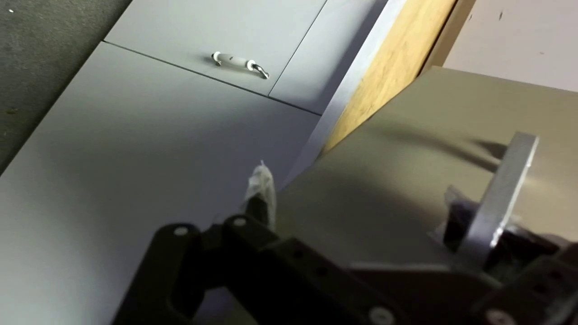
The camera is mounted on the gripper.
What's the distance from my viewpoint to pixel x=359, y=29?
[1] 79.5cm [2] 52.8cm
2

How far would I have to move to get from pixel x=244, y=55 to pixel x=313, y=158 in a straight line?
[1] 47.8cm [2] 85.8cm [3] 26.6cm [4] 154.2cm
3

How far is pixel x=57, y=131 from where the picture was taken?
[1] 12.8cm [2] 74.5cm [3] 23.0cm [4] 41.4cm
2

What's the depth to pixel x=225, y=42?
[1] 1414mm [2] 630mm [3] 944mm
2

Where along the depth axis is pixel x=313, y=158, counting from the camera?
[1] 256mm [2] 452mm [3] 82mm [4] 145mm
2

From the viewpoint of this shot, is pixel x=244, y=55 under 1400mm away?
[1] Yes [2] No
1

